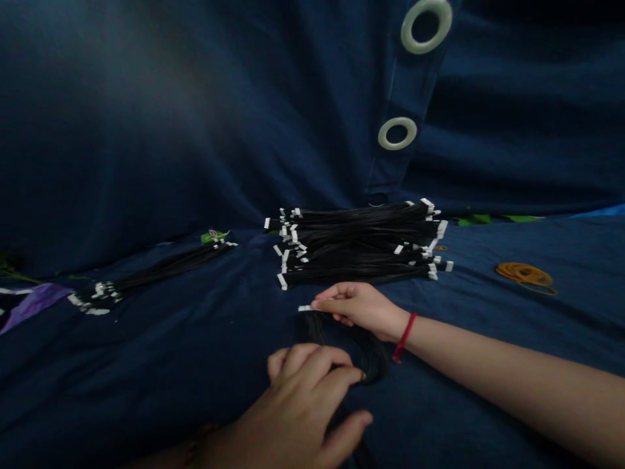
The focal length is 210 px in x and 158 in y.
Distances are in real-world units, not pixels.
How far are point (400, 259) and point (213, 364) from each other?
342 mm

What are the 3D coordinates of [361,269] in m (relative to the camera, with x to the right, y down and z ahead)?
(0.087, 0.082, 0.368)

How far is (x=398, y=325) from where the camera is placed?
0.226 metres

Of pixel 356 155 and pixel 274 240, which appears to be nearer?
pixel 356 155

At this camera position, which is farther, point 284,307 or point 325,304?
point 284,307

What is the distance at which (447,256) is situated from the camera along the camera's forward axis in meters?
0.409

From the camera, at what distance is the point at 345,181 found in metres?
0.477

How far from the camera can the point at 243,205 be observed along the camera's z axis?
1.761ft

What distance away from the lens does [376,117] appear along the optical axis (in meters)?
0.388

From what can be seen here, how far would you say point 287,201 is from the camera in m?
0.520

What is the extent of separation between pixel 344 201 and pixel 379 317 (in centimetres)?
36.7

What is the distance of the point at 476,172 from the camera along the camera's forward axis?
45.4 centimetres

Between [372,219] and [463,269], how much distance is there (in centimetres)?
19.9

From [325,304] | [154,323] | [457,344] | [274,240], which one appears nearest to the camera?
[457,344]

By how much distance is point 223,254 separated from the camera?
519 mm

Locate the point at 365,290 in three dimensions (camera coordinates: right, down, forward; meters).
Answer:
(0.071, 0.099, 0.273)

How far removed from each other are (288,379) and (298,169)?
45.6 centimetres

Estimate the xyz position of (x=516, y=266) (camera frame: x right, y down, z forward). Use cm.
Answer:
(34.5, 7.2, 34.9)

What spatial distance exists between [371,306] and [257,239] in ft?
1.297

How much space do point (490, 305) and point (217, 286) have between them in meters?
0.449

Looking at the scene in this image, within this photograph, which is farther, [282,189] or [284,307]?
[282,189]

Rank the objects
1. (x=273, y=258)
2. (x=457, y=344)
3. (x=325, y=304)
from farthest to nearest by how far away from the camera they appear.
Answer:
(x=273, y=258) > (x=325, y=304) > (x=457, y=344)

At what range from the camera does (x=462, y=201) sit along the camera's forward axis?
0.509 meters
